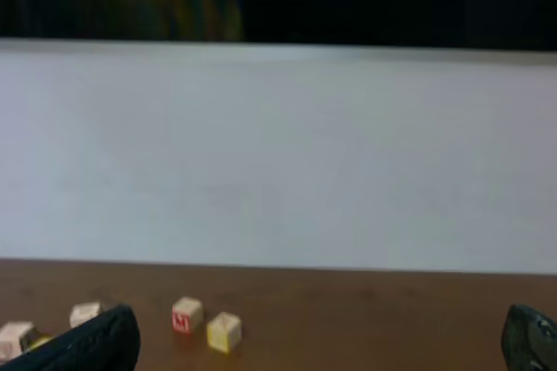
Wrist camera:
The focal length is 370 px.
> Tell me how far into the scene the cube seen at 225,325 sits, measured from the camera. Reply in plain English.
About 0.452 metres from the camera.
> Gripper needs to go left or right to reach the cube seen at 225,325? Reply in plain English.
left
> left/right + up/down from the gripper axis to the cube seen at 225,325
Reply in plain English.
Go 0.112 metres to the left and 0.253 metres down.
